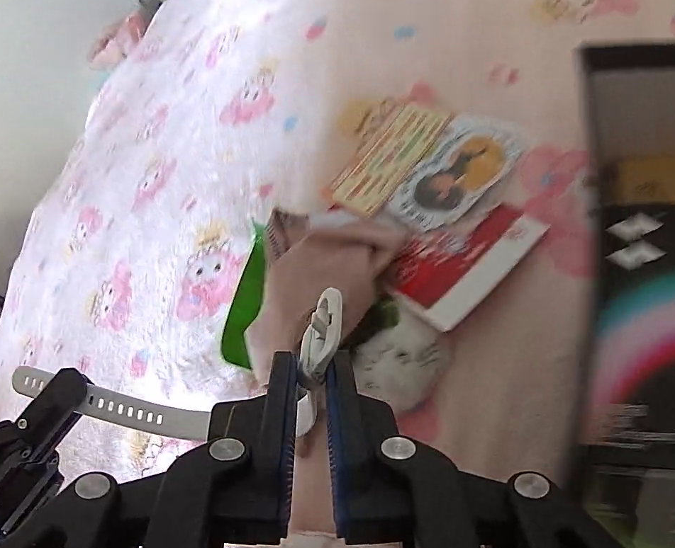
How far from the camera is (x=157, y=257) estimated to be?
0.41 meters

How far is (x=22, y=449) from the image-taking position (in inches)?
4.68

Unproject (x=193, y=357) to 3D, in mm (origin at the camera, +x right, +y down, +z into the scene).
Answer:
(-113, 67, 328)

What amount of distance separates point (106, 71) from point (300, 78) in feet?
6.26

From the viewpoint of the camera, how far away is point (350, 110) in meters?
0.35

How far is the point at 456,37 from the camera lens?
1.012 feet

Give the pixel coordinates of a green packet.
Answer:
(244, 307)

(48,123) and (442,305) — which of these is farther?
(48,123)

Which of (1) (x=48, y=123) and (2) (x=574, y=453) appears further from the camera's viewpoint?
(1) (x=48, y=123)

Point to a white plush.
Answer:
(408,364)

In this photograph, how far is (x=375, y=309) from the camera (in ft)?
0.78

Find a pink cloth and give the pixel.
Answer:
[326, 254]

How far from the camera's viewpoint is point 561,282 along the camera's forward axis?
20.8 centimetres

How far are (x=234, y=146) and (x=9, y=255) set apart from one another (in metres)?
1.86

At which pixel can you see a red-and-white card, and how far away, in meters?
[464, 265], 0.232 meters

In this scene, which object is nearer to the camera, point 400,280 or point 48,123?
point 400,280

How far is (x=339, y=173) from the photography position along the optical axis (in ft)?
1.08

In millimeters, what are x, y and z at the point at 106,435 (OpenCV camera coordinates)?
(-206, 150, 337)

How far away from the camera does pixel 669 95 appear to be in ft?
0.49

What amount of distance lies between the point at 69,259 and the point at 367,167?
46.6cm

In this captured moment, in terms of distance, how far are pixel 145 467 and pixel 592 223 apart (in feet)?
1.18

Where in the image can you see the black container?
[598,134]
